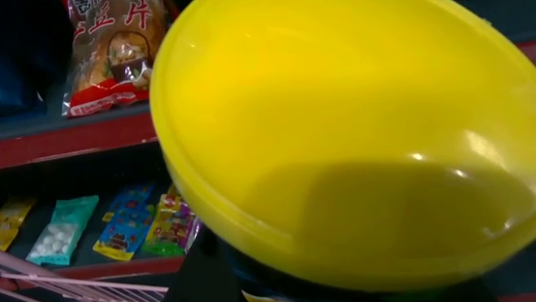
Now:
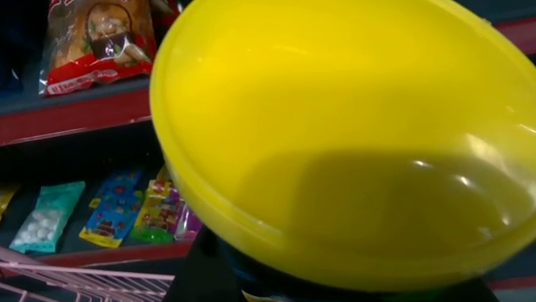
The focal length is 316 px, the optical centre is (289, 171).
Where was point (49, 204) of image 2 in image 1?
[64, 218]
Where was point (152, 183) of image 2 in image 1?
[164, 197]
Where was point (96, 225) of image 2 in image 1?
[109, 239]
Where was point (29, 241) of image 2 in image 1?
[44, 254]
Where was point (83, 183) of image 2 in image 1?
[97, 197]
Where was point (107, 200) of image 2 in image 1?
[119, 214]
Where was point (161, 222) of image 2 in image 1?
[172, 236]
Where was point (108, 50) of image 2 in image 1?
[127, 74]
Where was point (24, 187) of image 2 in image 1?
[41, 201]
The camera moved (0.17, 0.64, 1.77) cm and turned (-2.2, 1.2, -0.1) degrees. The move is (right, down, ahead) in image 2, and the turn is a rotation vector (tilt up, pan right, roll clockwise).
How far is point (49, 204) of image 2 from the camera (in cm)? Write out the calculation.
In image 1: (64, 218)
Lens distortion: small
Without the rotation = (64, 218) rotated by (2.2, -1.2, 0.1) degrees = (55, 206)
Parallax in x = 55 - 49 = 6 px, too small to triangulate
Estimated depth ~ 83.4 cm
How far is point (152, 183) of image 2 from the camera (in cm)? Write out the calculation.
In image 1: (164, 197)
Lens distortion: small
Without the rotation = (164, 197) rotated by (2.2, -1.2, 0.1) degrees = (157, 185)
Parallax in x = 157 - 152 = 5 px, too small to triangulate
Estimated depth ~ 81.1 cm
